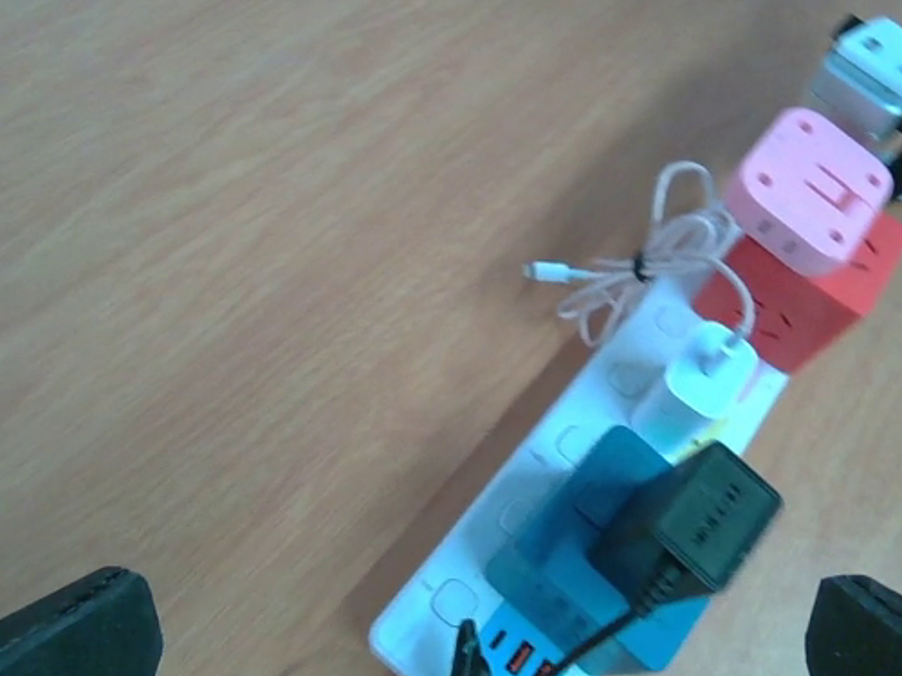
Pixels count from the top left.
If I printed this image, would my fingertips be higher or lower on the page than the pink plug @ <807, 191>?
lower
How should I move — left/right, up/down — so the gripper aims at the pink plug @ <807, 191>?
12.7 cm to the right, 1.1 cm up
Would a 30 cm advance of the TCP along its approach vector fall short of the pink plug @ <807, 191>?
no
